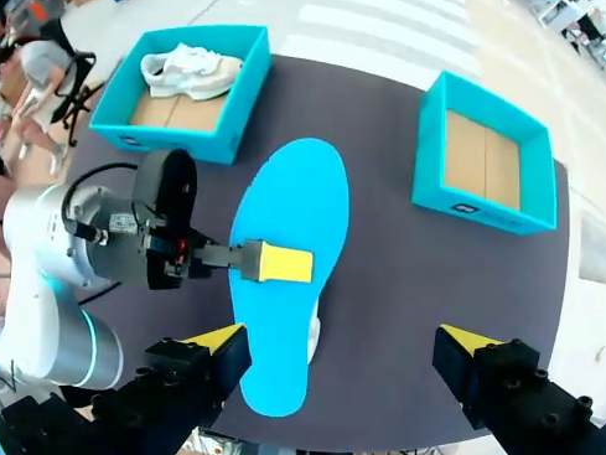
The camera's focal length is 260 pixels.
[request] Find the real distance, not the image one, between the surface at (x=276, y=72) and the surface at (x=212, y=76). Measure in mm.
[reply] 170 mm.
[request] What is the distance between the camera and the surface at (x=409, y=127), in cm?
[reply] 57.3 cm.
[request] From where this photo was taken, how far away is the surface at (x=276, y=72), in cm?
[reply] 58.6 cm.
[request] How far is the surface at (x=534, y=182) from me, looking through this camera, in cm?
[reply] 49.7 cm.
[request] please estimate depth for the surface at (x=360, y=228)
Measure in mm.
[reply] 544 mm.
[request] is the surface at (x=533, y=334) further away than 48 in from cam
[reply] No.
